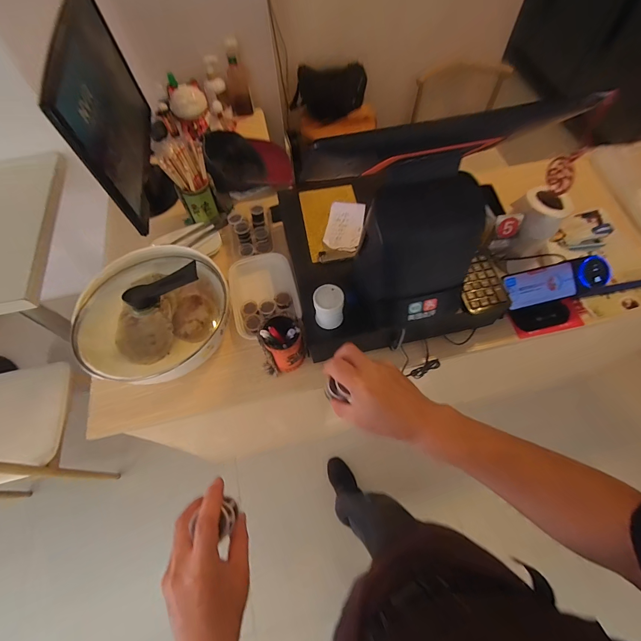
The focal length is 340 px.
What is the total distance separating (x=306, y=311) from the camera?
68.7 cm

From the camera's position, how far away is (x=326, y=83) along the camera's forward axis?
1119mm

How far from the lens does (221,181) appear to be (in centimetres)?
88.8

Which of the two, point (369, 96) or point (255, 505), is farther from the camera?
point (369, 96)

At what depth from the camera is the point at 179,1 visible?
2.955ft

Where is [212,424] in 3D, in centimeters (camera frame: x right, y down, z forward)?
(-36.5, 34.9, 114.5)

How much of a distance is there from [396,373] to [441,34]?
1.393m

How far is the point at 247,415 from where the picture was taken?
3.857 ft

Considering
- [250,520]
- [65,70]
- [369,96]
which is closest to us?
[65,70]

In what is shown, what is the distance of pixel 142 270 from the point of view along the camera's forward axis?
769mm

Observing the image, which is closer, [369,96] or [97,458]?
[97,458]

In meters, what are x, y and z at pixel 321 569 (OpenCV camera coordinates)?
(0.002, 0.849, 1.159)

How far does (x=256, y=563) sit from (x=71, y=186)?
1562mm

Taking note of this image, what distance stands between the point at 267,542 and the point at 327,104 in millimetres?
1533

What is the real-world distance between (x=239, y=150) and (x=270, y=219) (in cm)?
23.2

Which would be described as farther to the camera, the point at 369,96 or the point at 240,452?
the point at 369,96

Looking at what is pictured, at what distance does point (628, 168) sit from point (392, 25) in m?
0.922

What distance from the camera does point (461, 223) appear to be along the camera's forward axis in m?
0.528

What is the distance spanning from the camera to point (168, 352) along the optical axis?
2.420 ft

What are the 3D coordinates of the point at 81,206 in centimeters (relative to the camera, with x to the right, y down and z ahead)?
(-96.7, -46.1, 137.5)

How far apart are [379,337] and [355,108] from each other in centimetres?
98.0

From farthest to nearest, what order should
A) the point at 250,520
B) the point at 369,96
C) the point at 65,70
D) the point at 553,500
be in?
the point at 369,96 > the point at 250,520 > the point at 65,70 > the point at 553,500

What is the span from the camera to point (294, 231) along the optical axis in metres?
0.769
